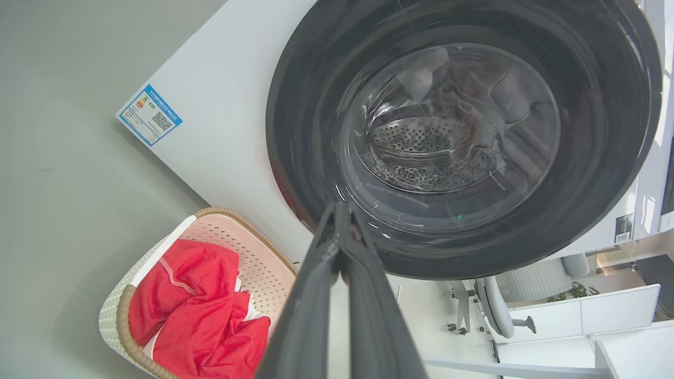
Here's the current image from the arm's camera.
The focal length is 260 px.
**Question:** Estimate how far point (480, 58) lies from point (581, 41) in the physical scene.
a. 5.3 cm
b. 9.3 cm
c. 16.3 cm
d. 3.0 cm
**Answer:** b. 9.3 cm

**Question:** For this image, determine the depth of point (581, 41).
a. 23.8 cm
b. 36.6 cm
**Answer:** a. 23.8 cm

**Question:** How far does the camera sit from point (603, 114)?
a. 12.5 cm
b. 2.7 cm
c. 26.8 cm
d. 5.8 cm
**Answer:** c. 26.8 cm

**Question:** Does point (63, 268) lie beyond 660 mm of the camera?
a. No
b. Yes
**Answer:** a. No

